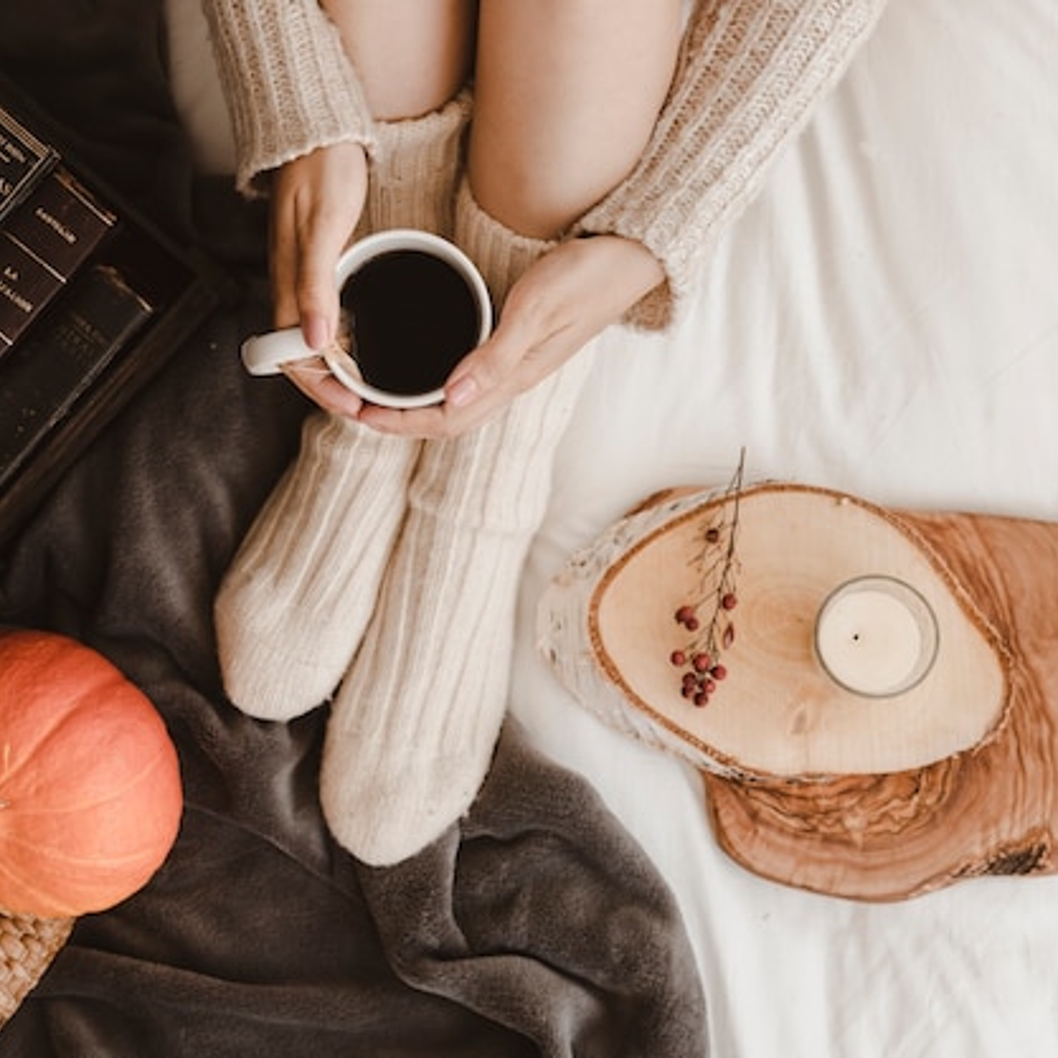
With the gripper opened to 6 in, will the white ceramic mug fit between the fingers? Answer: Yes.
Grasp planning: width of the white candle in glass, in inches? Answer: Around 2.5 in.
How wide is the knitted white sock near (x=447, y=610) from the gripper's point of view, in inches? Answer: Around 3.0 in.
